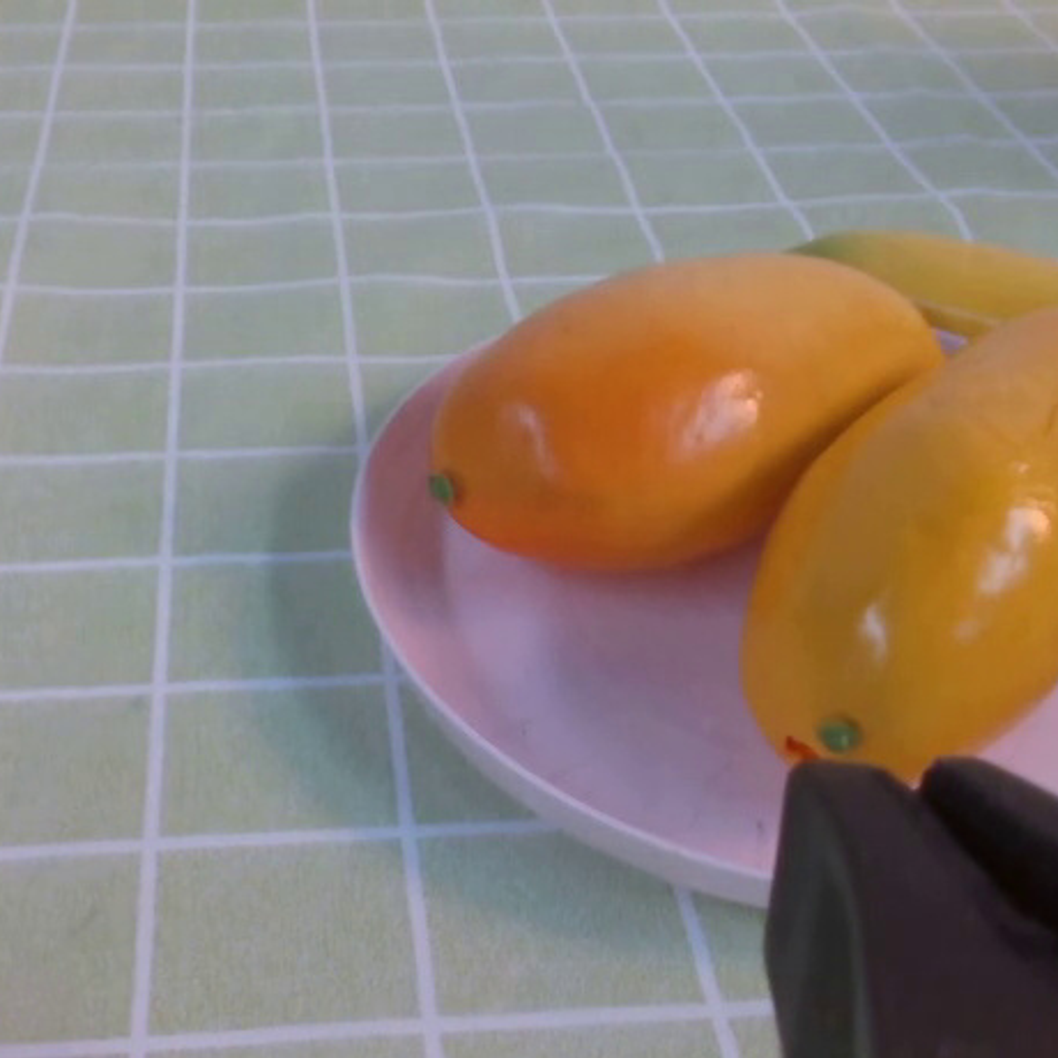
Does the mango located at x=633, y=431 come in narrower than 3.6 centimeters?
No

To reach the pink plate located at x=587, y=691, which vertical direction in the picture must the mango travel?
down

